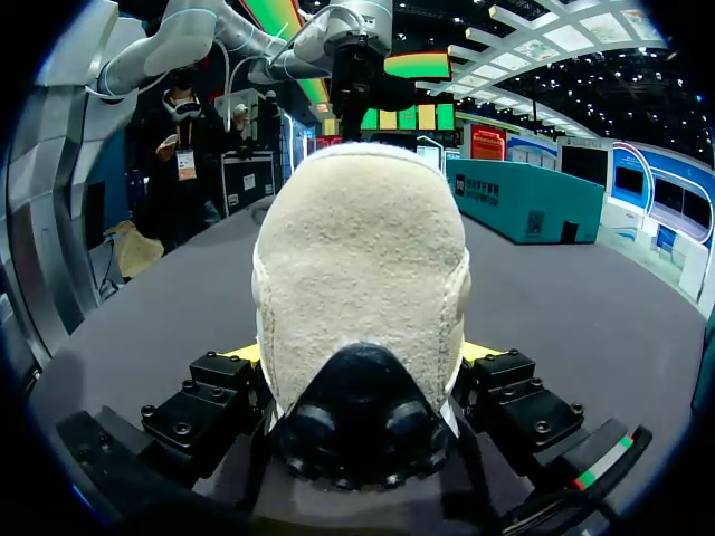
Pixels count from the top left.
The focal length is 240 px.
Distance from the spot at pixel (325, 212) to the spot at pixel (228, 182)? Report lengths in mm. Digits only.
2160

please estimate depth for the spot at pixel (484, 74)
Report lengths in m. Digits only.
4.665

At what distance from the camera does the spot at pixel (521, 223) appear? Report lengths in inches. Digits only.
13.4

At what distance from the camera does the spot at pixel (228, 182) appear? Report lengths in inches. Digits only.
69.5

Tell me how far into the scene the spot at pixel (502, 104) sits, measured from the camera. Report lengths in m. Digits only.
5.426

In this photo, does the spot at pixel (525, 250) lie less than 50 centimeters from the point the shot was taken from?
yes

